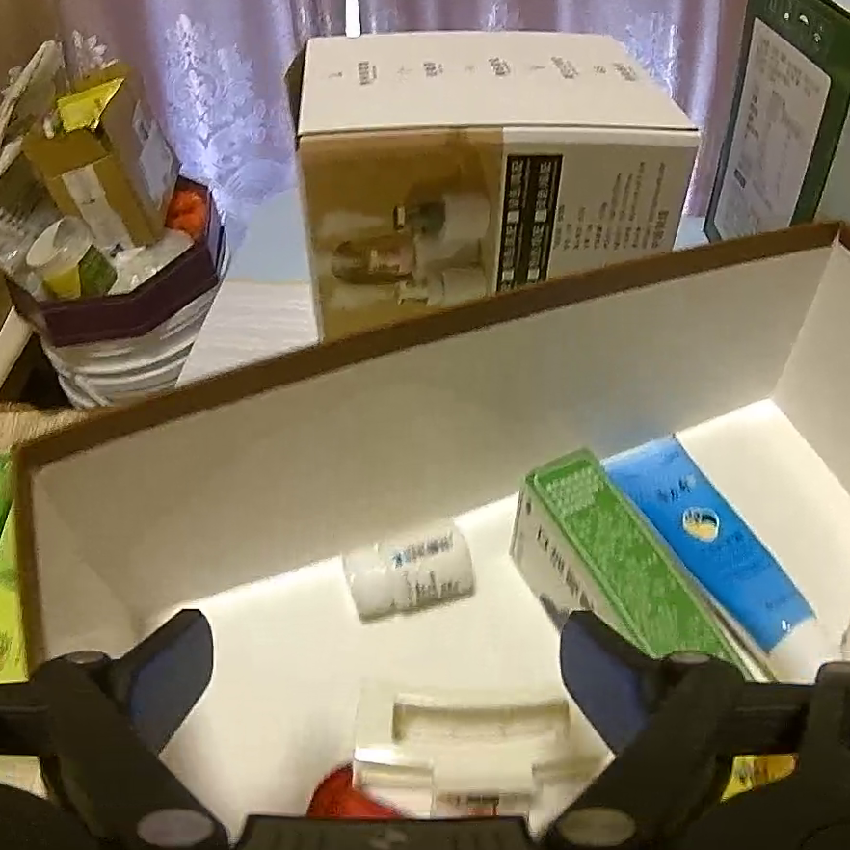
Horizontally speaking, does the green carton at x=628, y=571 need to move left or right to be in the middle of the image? left
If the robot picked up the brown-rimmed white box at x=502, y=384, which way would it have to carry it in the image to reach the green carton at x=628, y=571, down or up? down
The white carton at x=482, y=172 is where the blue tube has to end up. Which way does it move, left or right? left
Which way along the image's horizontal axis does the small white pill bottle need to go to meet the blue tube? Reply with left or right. right
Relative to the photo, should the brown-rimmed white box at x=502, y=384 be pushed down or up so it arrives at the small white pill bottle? down
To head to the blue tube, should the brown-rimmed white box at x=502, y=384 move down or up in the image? down
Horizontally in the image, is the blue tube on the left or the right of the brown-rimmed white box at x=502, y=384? right
